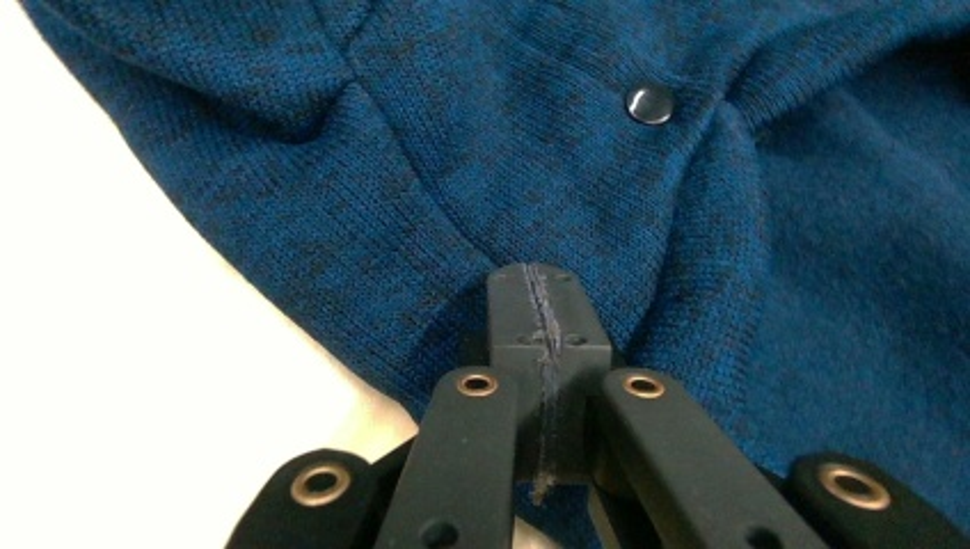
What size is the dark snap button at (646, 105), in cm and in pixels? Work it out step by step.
Physical size ≈ 1.6 cm
Edges: (625, 105), (673, 105)
Size in pixels = 673 - 625 = 48 px
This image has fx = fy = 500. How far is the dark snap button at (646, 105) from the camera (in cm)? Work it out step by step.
Distance from the camera = focal length × physical size / size in pixels = 500 × 1.6 / 48 = 16.7 cm
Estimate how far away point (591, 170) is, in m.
0.146
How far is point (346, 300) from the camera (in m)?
0.124
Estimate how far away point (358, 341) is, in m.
0.122
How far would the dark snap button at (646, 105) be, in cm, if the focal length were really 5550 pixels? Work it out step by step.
Distance from the camera = focal length × physical size / size in pixels = 5550 × 1.6 / 48 = 185.0 cm
